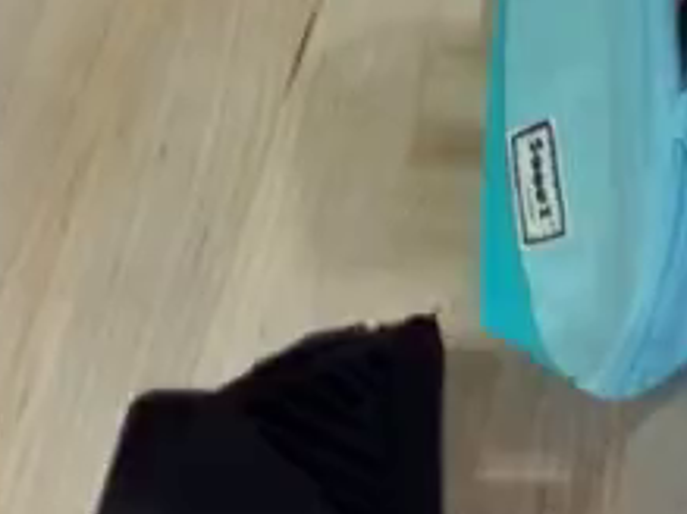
| the surface at (x=58, y=267) depth estimate (cm) | 38 |
| the surface at (x=512, y=214) depth estimate (cm) | 32 |
| the surface at (x=296, y=227) depth estimate (cm) | 37 |
| the surface at (x=500, y=330) depth estimate (cm) | 33 |
| the surface at (x=64, y=346) depth estimate (cm) | 38 |
| the surface at (x=603, y=158) depth estimate (cm) | 28 |
